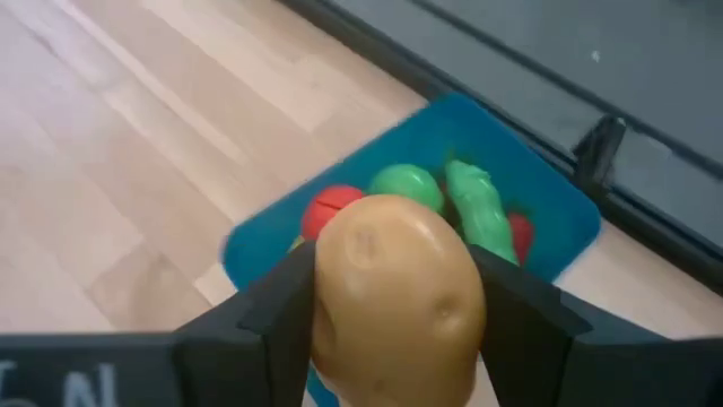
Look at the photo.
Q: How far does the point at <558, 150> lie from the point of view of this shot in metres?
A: 0.300 m.
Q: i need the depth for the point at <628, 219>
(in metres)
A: 0.286 m.
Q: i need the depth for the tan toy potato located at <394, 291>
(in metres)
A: 0.077 m.
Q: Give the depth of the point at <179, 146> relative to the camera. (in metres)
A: 0.297 m.
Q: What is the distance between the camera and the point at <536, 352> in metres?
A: 0.071 m.
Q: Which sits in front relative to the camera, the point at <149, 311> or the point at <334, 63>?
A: The point at <149, 311>.
